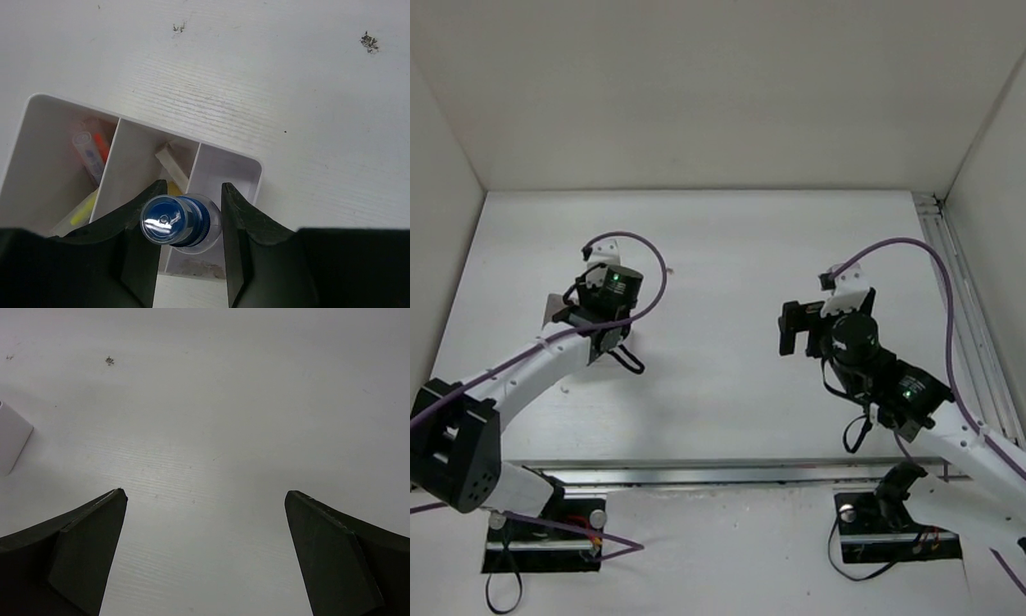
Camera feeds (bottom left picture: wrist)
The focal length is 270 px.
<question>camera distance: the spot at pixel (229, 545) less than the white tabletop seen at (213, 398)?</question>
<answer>yes</answer>
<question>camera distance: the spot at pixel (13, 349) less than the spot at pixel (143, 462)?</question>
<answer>no</answer>
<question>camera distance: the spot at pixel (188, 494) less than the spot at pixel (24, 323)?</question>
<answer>yes</answer>
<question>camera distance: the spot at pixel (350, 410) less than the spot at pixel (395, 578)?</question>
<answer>no</answer>
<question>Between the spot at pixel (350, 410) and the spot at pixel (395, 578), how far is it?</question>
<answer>approx. 40.2 cm</answer>
